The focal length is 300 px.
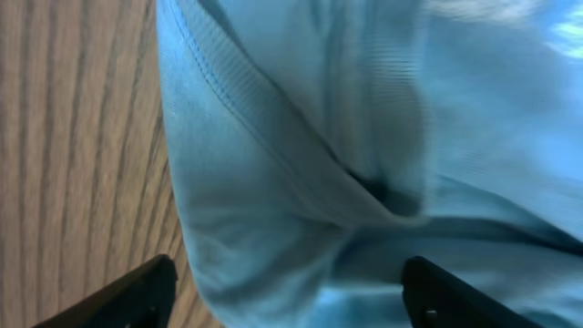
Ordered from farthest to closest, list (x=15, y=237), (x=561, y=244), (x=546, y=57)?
(x=15, y=237)
(x=561, y=244)
(x=546, y=57)

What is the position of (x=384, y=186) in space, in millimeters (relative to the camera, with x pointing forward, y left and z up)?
(107, -35, -9)

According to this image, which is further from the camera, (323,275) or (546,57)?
(323,275)

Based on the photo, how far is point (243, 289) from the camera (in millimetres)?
129

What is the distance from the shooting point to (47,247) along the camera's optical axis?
0.134 meters

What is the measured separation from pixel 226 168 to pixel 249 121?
20 millimetres

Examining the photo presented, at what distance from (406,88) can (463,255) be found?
0.071 meters

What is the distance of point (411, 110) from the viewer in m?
0.097

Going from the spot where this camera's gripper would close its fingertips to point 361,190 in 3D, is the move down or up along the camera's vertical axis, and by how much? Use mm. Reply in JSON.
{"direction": "up", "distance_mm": 24}

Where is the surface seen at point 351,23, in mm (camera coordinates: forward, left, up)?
(89, -19, 42)

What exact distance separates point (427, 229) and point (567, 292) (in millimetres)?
62

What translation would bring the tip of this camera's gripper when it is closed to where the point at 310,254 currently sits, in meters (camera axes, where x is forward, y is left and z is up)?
(0.026, -0.009, -0.003)

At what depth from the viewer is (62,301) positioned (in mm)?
148

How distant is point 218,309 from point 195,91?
0.097m

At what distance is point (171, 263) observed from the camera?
9.3cm

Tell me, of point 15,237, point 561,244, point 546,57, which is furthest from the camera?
point 15,237

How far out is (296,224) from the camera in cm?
11.7

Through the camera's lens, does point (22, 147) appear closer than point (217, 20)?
No

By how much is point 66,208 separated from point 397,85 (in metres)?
0.141

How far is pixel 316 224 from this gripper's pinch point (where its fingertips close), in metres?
0.026

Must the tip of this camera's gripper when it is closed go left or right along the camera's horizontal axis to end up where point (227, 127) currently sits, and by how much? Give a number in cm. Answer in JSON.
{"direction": "left", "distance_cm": 2.1}

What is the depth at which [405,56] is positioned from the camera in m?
0.091

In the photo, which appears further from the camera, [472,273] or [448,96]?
[472,273]

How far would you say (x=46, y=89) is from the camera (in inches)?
4.15

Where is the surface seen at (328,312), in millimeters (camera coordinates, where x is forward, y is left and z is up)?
(130, -18, -66)

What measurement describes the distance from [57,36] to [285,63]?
0.077 meters

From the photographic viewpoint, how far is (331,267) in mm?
122
